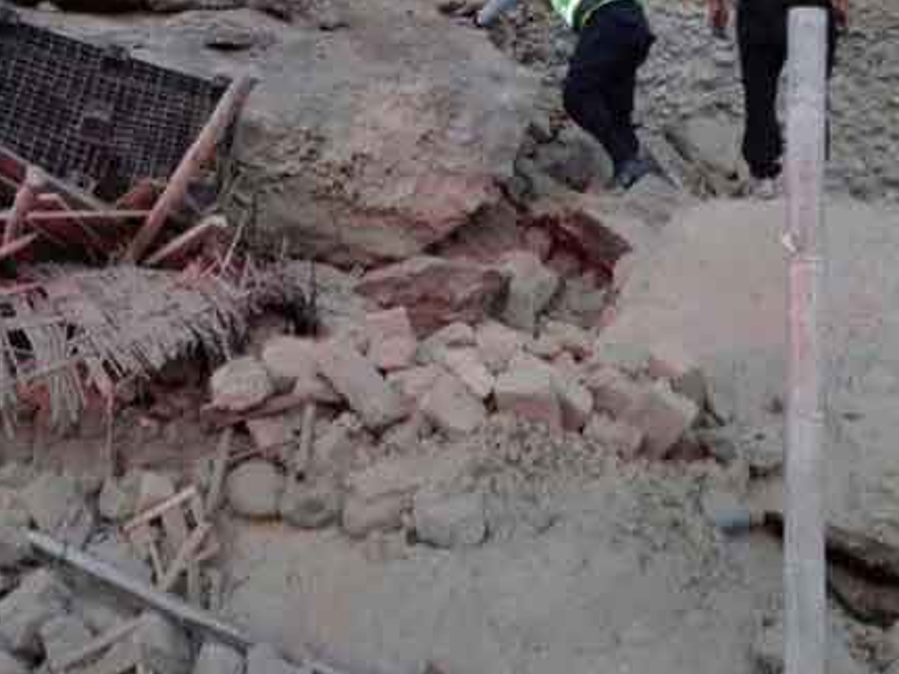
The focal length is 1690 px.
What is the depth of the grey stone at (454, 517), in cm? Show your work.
Edges: (410, 520), (487, 520)
Actual size ≈ 23.0 cm
Size in the image = 487 - 410 = 77 px
Distance from the camera = focal length × actual size / size in the image = 1690 × 23.0 / 77 = 504.8 cm
